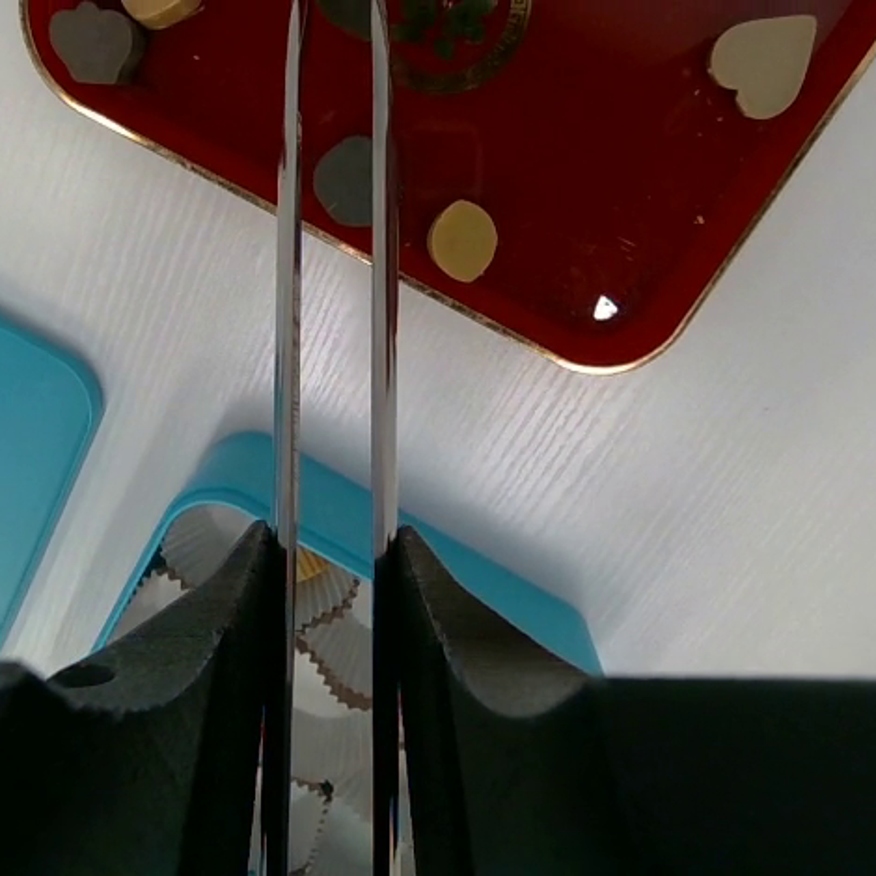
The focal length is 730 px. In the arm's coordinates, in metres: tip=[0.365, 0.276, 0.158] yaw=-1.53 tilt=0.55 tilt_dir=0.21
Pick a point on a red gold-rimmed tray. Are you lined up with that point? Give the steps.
Red gold-rimmed tray: at (625, 207)
Where the gripper would land: (377, 376)
Gap right in the picture ≈ 0.084 m
Gap up in the picture ≈ 0.063 m
Picture right, in the arm's axes = (cos(yaw), sin(yaw)) = (cos(-1.53), sin(-1.53)) = (0.041, -0.999)
Picture up, in the arm's axes = (-sin(yaw), cos(yaw)) = (0.999, 0.041)
Move = gap right × picture right + gap up × picture up = 0.084 × (0.041, -0.999) + 0.063 × (0.999, 0.041) = (0.066, -0.081) m
Target = tip + move = (0.365, 0.276) + (0.066, -0.081) = (0.431, 0.195) m
Length of the move = √(0.066² + (-0.081)²) = 0.104 m
Lined up (within 0.02 m)? 0.104 ≥ 0.02, so no
